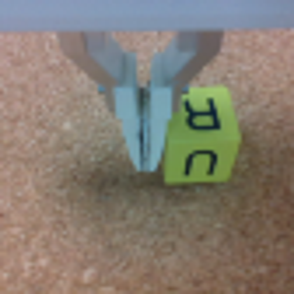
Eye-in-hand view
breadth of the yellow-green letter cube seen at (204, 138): 3.0 centimetres
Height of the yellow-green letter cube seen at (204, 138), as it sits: 4.3 centimetres
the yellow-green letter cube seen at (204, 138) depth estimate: 16.1 centimetres
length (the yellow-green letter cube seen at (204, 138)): 4.5 centimetres
